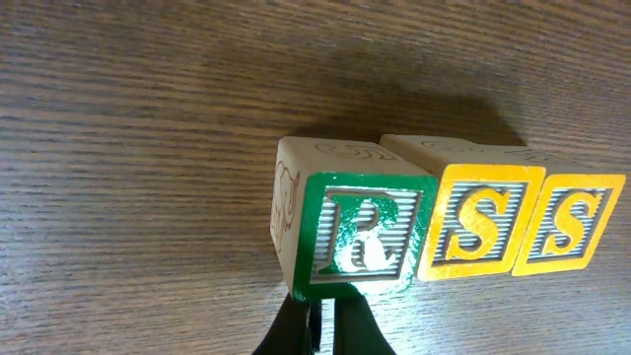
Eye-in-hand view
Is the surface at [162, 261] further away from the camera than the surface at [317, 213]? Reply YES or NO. YES
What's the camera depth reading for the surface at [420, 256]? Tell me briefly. 7.3 centimeters, roughly.
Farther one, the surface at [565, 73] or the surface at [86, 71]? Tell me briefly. That would be the surface at [565, 73].
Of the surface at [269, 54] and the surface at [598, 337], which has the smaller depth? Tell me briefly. Looks like the surface at [269, 54].
